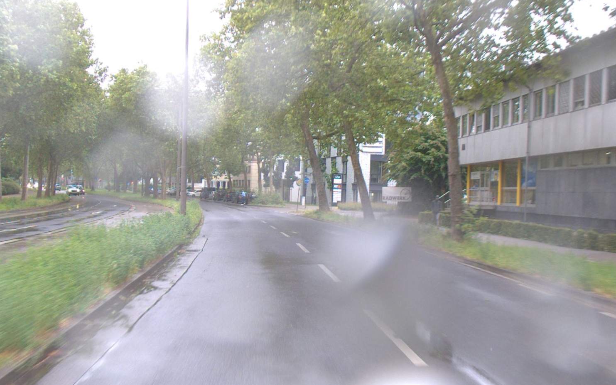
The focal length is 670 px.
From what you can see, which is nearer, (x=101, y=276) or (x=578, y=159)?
(x=101, y=276)

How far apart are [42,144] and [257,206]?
2368 centimetres

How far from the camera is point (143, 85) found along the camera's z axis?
231 feet

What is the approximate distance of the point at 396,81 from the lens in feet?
108

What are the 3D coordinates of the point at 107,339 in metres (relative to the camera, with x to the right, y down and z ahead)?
(-2.61, 1.82, 8.75)

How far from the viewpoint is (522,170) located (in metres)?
40.5

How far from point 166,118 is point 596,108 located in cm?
4955

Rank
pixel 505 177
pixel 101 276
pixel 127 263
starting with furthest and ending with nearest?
pixel 505 177 > pixel 127 263 > pixel 101 276

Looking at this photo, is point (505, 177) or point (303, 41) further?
point (505, 177)

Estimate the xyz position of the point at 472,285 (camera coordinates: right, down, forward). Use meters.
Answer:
(2.99, 1.62, 12.21)

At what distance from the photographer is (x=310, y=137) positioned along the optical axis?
47379 millimetres

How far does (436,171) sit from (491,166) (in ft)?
36.7

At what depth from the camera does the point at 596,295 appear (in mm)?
10487

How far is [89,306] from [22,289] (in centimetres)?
159

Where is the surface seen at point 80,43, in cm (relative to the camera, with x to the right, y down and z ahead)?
(-1688, -1054, 4953)

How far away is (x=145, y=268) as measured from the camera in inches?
496

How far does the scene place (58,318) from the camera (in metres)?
6.79

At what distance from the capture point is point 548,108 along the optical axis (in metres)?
35.9

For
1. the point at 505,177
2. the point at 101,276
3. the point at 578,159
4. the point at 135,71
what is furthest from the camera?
the point at 135,71

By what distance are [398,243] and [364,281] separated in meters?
10.6

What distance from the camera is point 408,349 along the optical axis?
6.97m

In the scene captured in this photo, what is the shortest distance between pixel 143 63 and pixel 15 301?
7434cm

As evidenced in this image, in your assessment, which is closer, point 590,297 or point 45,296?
point 45,296
